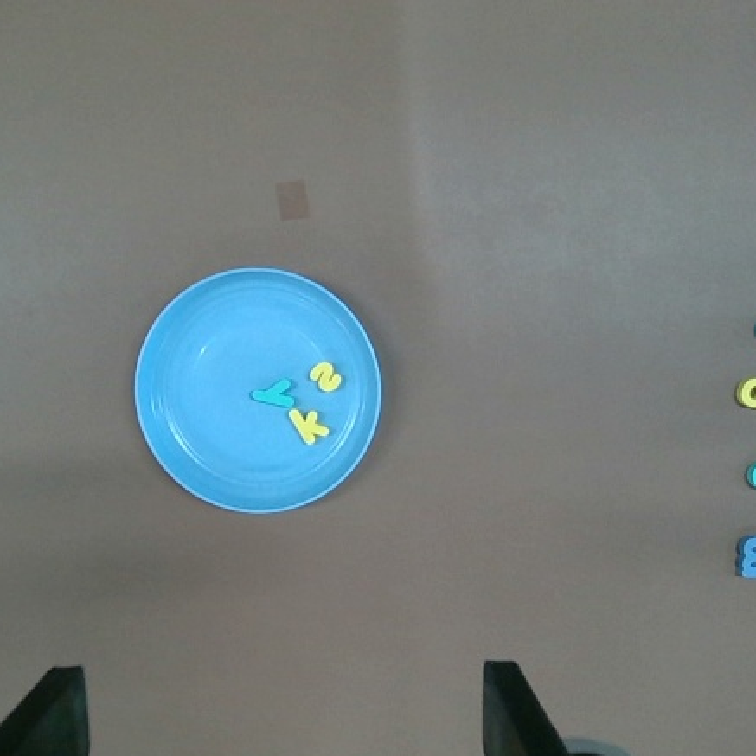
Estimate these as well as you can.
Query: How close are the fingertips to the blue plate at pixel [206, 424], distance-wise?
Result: 16.3 inches
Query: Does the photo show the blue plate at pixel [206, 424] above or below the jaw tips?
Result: above
